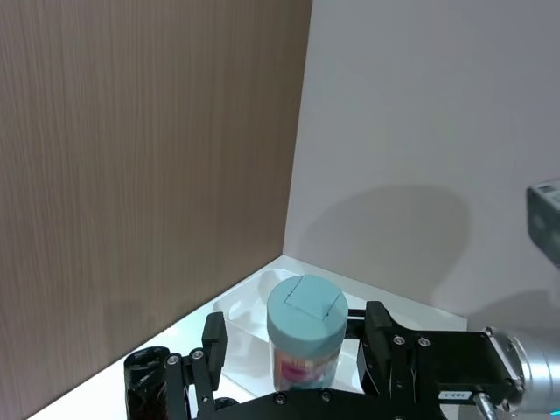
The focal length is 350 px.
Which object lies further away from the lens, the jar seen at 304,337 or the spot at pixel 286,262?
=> the spot at pixel 286,262
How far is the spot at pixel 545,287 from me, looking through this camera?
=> about 67.4 centimeters
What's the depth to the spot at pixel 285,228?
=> about 95.2 centimeters
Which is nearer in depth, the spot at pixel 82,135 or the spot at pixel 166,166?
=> the spot at pixel 82,135
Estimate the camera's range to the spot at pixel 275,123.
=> about 77.6 centimeters
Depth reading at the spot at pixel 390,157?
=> about 76.5 centimeters
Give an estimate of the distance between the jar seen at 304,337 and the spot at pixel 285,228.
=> about 79.0 centimeters
